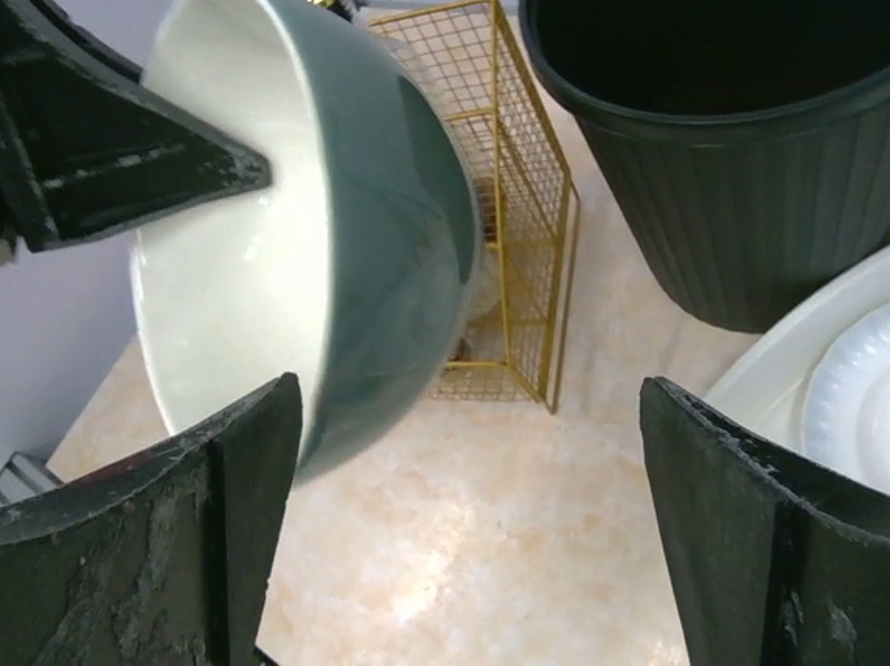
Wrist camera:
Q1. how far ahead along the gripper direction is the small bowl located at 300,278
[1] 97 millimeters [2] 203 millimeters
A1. 1

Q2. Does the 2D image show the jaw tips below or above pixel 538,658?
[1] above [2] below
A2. 1

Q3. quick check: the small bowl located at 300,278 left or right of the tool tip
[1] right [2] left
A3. 2

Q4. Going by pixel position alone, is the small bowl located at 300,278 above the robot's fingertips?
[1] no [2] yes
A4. 2

